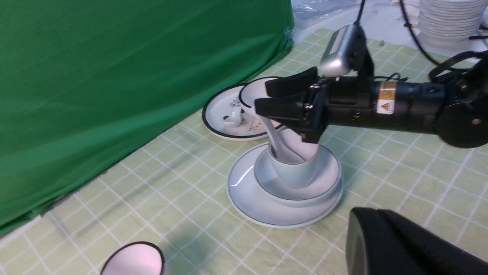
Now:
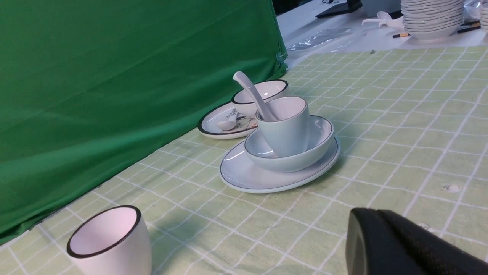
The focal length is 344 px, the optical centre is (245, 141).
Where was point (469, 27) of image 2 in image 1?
[481, 34]
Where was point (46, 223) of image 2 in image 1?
[57, 211]
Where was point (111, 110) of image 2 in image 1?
[118, 98]
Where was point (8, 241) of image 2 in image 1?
[22, 225]
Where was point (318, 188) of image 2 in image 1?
[320, 227]
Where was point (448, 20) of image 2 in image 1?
[462, 29]
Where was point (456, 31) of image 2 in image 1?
[467, 38]
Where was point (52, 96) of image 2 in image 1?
[58, 88]
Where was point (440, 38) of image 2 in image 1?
[451, 42]
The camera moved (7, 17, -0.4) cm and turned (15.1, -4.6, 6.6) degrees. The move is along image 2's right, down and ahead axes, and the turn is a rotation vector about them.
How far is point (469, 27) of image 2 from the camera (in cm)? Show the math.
Match in image 1: (481, 34)
Lens distortion: small
Corrected for the turn = (481, 34) rotated by (-15.1, 4.6, -6.6) degrees = (500, 97)
Disparity in y = 97 - 27 = 70 px
Pixels from centre = 97 - 141 = -44 px
Depth = (focal length * move down - pixels from centre * move ahead) / disparity = (344 * 17 - (-44) * (-0.4)) / 70 = (5848 - 17.6) / 70 = 5830.4 / 70 = 83.3 cm
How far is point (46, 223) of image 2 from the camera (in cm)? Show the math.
Match in image 1: (57, 211)
Lens distortion: small
Corrected for the turn = (57, 211) rotated by (-15.1, 4.6, -6.6) degrees = (90, 330)
Disparity in y = 330 - 223 = 107 px
Pixels from centre = 330 - 141 = 189 px
Depth = (focal length * move down - pixels from centre * move ahead) / disparity = (344 * 17 - 189 * (-0.4)) / 107 = (5848 - (-75.6)) / 107 = 5923.6 / 107 = 55.4 cm
